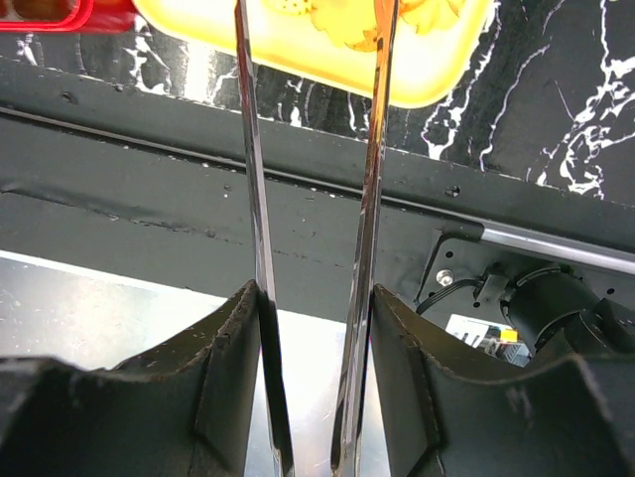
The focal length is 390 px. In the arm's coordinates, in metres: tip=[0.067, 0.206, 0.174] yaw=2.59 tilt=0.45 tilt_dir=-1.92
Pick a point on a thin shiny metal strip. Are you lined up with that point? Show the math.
Thin shiny metal strip: pixel (270, 332)
Spot straight below the gripper: (340, 172)
Error right in the picture ≈ -0.014 m
Error up in the picture ≈ -0.003 m
Picture right, in the arm's axes = (cos(yaw), sin(yaw)) = (cos(2.59), sin(2.59)) = (-0.852, 0.524)
Picture up, in the arm's axes = (-sin(yaw), cos(yaw)) = (-0.524, -0.852)
Move = error right × picture right + error up × picture up = -0.014 × (-0.852, 0.524) + (-0.003) × (-0.524, -0.852) = (0.013, -0.005) m
New position = tip + move = (0.067, 0.206) + (0.013, -0.005) = (0.080, 0.201) m
Length of the move = √(0.013² + (-0.005)²) = 0.014 m
Lined up (within 0.02 m)? 0.014 < 0.02, so yes
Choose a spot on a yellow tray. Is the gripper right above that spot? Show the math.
Yellow tray: pixel (431, 60)
Spot straight below the gripper: (340, 172)
Error right in the picture ≈ 0.060 m
Error up in the picture ≈ 0.083 m
Picture right, in the arm's axes = (cos(yaw), sin(yaw)) = (cos(2.59), sin(2.59)) = (-0.852, 0.524)
Picture up, in the arm's axes = (-sin(yaw), cos(yaw)) = (-0.524, -0.852)
Move = error right × picture right + error up × picture up = 0.060 × (-0.852, 0.524) + 0.083 × (-0.524, -0.852) = (-0.095, -0.039) m
New position = tip + move = (0.067, 0.206) + (-0.095, -0.039) = (-0.028, 0.167) m
Length of the move = √((-0.095)² + (-0.039)²) = 0.103 m
Lined up (within 0.02 m)? 0.103 ≥ 0.02, so no
